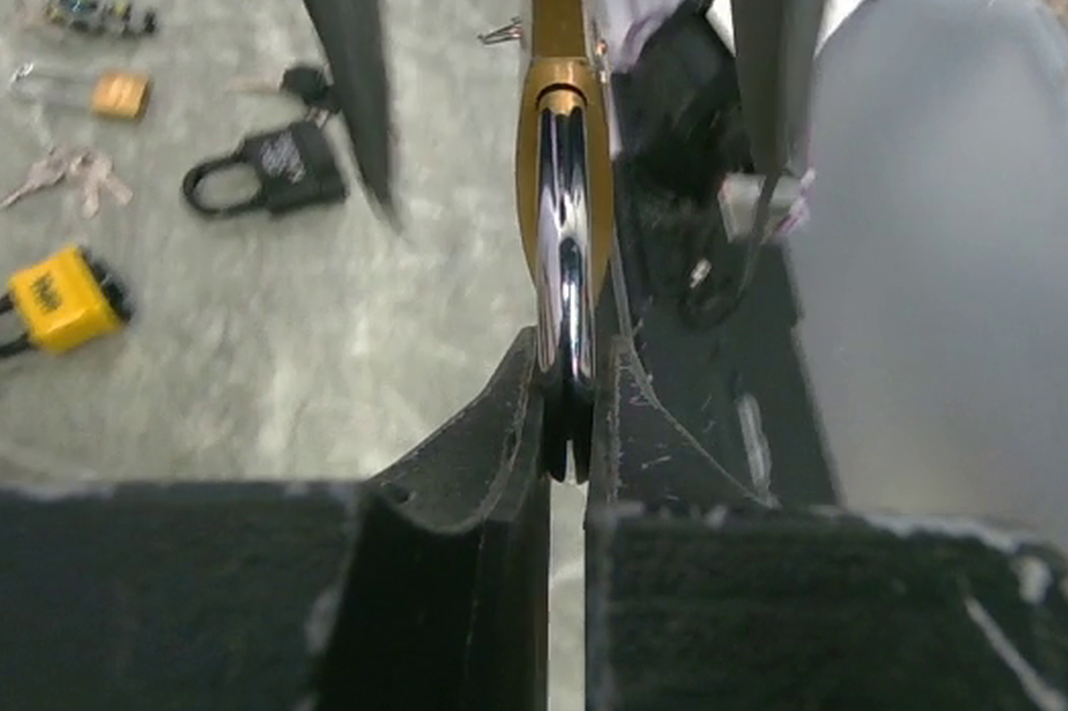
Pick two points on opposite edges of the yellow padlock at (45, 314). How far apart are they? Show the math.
Actual size: about 4.7 cm
Endpoints: (23, 269), (64, 351)
Size in pixels = sqrt((64 - 23)^2 + (351 - 269)^2) = 92 px
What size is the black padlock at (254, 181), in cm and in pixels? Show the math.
Actual size: about 8.7 cm
Endpoints: (188, 203), (333, 157)
Size in pixels = sqrt((333 - 188)^2 + (203 - 157)^2) = 152 px
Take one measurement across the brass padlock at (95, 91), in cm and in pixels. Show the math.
Actual size: about 8.1 cm
Endpoints: (10, 81), (148, 98)
Size in pixels = sqrt((148 - 10)^2 + (98 - 81)^2) = 139 px
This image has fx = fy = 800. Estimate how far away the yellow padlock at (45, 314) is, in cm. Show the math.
Depth = focal length * actual size / size in pixels = 800 * 4.7 / 92 = 40.9 cm
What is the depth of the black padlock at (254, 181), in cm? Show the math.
Depth = focal length * actual size / size in pixels = 800 * 8.7 / 152 = 45.8 cm
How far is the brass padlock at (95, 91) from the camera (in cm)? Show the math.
Depth = focal length * actual size / size in pixels = 800 * 8.1 / 139 = 46.6 cm
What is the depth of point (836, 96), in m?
0.687
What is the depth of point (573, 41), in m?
0.128
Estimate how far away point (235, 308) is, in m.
0.447
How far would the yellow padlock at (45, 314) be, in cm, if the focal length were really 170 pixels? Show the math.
Depth = focal length * actual size / size in pixels = 170 * 4.7 / 92 = 8.7 cm
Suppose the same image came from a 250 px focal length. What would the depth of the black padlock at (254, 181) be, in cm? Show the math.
Depth = focal length * actual size / size in pixels = 250 * 8.7 / 152 = 14.3 cm
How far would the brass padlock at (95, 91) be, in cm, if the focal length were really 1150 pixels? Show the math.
Depth = focal length * actual size / size in pixels = 1150 * 8.1 / 139 = 67.0 cm
